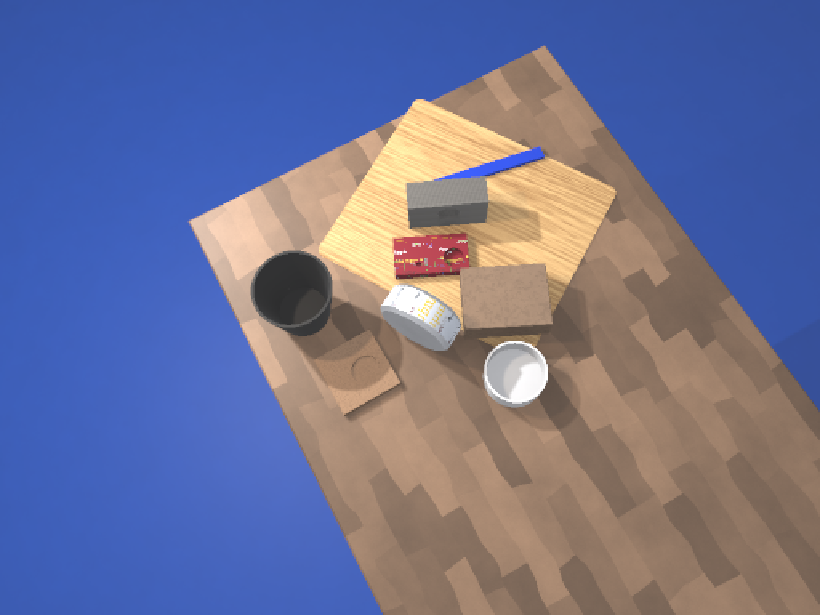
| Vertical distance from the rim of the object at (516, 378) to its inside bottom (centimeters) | 2.2 |
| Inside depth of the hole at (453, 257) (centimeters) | 0.9 |
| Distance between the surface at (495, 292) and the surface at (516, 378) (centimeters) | 9.7 |
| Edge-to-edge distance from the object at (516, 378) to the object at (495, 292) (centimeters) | 1.4 |
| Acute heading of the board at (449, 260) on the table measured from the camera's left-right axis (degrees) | 3 |
